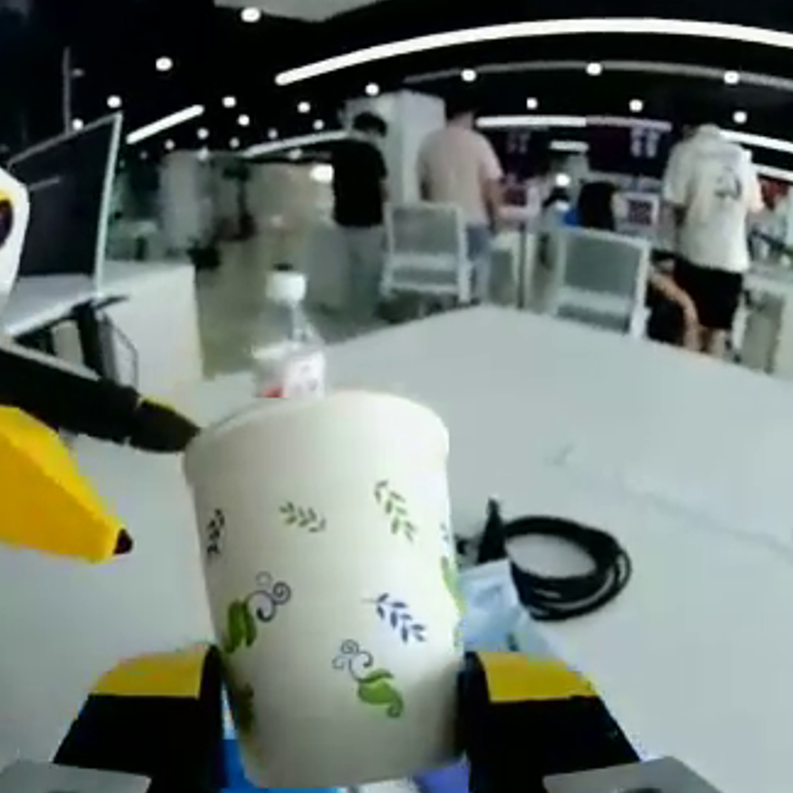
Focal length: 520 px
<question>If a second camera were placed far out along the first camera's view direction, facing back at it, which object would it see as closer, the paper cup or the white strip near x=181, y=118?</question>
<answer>The white strip</answer>
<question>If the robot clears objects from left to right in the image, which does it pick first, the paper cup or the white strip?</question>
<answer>The white strip</answer>
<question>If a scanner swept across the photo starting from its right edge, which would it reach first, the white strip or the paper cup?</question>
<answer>The paper cup</answer>
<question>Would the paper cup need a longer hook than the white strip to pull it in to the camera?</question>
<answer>No</answer>
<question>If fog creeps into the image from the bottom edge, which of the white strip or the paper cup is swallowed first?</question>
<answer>The paper cup</answer>
